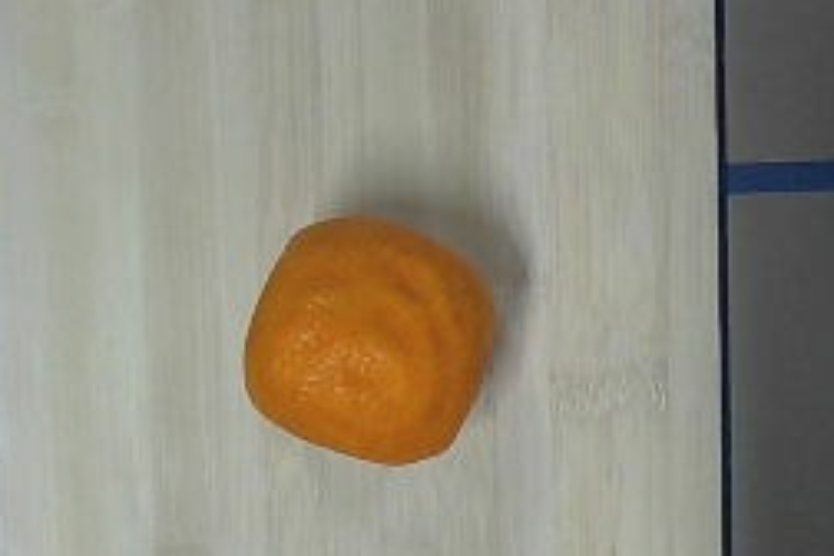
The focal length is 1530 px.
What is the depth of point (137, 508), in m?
0.514
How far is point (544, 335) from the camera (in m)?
0.503
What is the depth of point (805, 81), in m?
0.499
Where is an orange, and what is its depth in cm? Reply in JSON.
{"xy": [372, 319], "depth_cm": 43.7}
